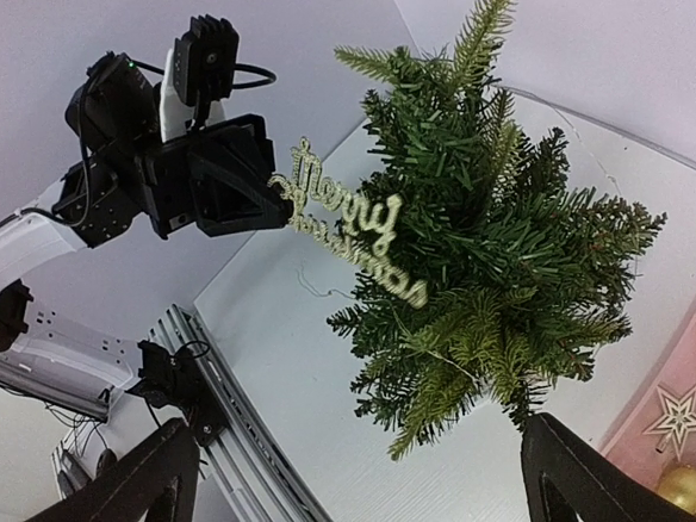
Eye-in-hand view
How much approach distance remains between the fingertips and the gold ball located at 681,488, in cm? Tell me briefly. Answer: The gold ball located at 681,488: 6.4cm.
If the gripper moves 6cm in the direction it points, is it still short of the tree located at 514,249, or not? Write 1 for yes and 0 for no. Answer: 1
Quick one: lateral offset from the jaws to the tree located at 514,249, in cm? Tell me briefly. Answer: For the tree located at 514,249: 8.5cm to the right.
how much do we shift the wrist sideways to center the fingers on the gold ball located at 681,488
Measure in cm. Tell me briefly. Answer: 31.7cm to the right, roughly.
